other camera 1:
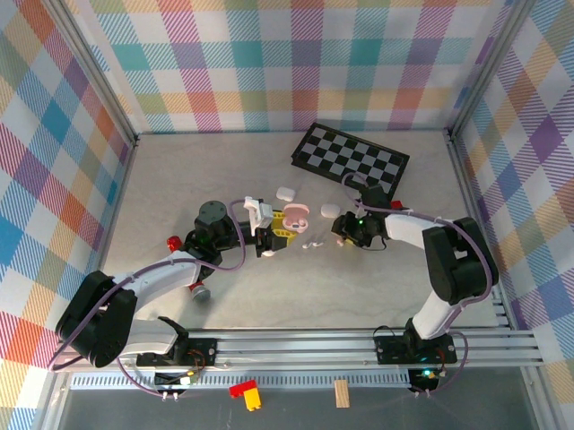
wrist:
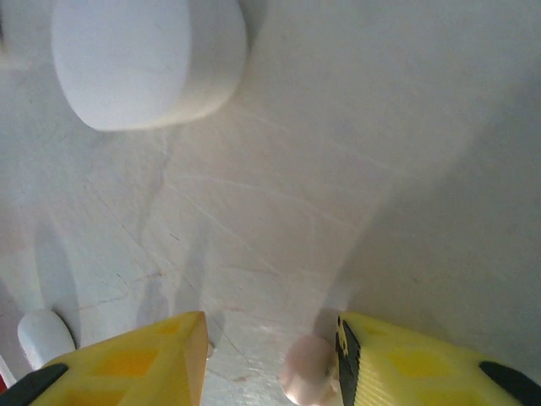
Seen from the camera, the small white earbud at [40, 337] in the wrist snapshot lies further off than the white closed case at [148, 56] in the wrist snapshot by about 13.6 centimetres.
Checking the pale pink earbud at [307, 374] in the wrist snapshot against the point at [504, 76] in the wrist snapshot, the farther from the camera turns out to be the pale pink earbud at [307, 374] in the wrist snapshot.
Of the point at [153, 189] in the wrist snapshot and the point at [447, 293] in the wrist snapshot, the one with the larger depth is the point at [153, 189] in the wrist snapshot.
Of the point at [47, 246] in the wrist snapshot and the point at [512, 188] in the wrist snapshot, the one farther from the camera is the point at [47, 246] in the wrist snapshot.
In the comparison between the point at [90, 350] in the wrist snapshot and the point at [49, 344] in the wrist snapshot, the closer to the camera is the point at [90, 350] in the wrist snapshot.
